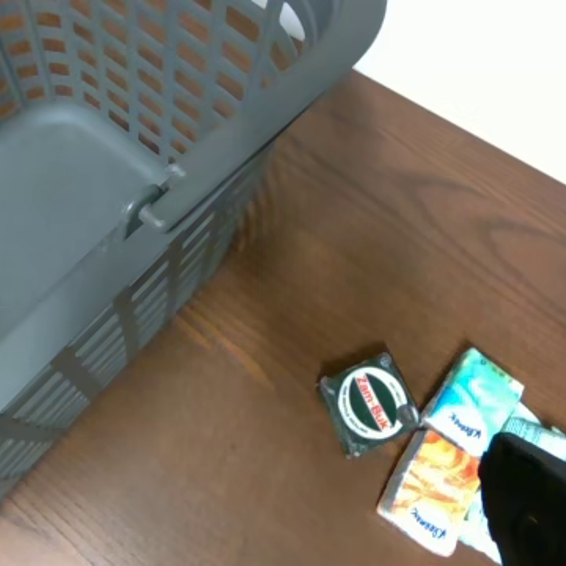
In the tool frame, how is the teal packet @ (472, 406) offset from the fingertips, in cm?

Right: 19.0 cm; down: 19.0 cm; forward: 24.6 cm.

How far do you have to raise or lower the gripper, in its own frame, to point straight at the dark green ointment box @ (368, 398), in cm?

Down: 18.5 cm.

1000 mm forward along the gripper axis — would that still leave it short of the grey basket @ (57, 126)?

No.

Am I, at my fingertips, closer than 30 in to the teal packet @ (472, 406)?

Yes.

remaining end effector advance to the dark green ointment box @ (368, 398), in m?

0.250 m.

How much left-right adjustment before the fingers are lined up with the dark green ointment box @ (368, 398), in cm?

Right: 10.9 cm.

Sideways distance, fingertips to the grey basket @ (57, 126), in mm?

Left: 160 mm.

